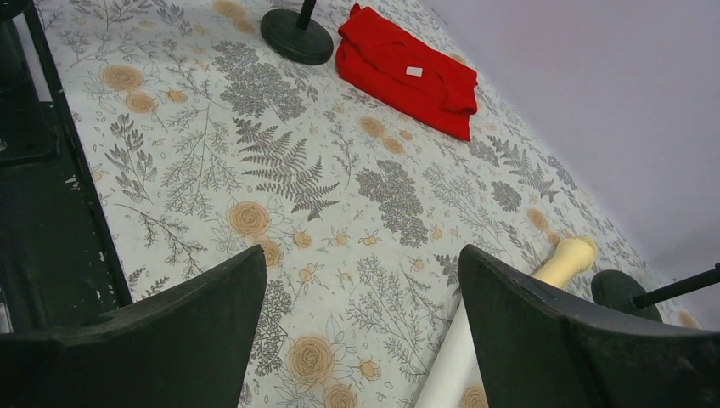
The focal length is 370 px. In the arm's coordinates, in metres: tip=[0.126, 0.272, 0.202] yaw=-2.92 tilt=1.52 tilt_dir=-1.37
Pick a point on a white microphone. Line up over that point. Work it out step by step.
White microphone: pixel (446, 375)
Where the gripper would land: (272, 367)
Gap right in the image ≈ 0.150 m
Gap up in the image ≈ 0.000 m
Image right, in the arm's axes = (cos(yaw), sin(yaw)) = (cos(-2.92), sin(-2.92)) = (-0.976, -0.220)
Image up, in the arm's axes = (-sin(yaw), cos(yaw)) = (0.220, -0.976)
Move = gap right × image right + gap up × image up = 0.150 × (-0.976, -0.220) + 0.000 × (0.220, -0.976) = (-0.146, -0.033) m
Goal = tip + move = (0.126, 0.272) + (-0.146, -0.033) = (-0.020, 0.239) m
Length of the move = √((-0.146)² + (-0.033)²) = 0.150 m
Lined up already (within 0.02 m)? 0.150 ≥ 0.02, so no
